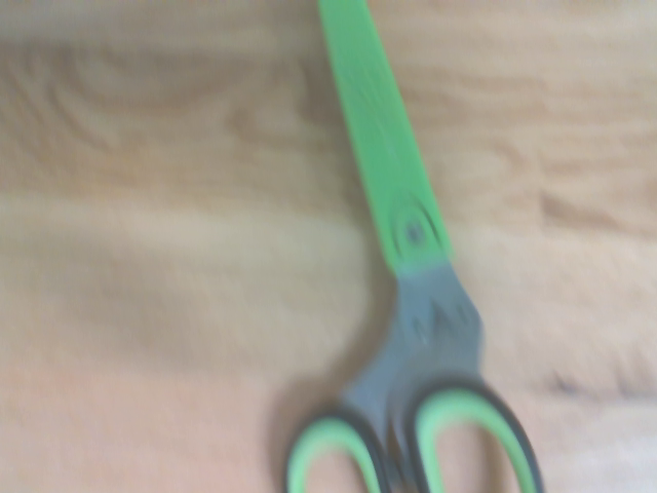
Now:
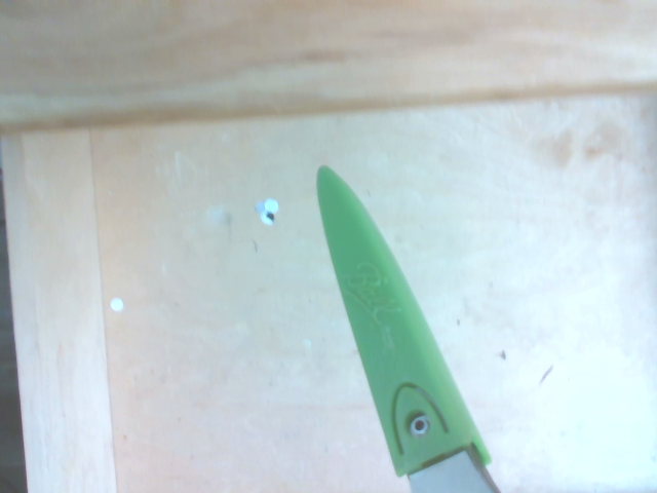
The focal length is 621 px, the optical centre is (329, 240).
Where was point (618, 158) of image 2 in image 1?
out of view
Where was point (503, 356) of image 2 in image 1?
out of view
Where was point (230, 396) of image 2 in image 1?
out of view
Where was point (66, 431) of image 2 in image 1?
out of view
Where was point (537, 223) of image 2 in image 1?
out of view
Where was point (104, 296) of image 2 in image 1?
out of view
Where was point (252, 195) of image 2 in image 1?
out of view
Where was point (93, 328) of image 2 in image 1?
out of view
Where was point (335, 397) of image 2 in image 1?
out of view
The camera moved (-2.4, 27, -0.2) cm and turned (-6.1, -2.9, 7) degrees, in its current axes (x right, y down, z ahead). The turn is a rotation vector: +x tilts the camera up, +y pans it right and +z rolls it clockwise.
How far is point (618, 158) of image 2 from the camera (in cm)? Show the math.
In image 1: out of view, so can't triangulate
Depth: about 40.5 cm
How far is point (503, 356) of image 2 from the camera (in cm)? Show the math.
In image 1: out of view, so can't triangulate
Depth: about 41.3 cm
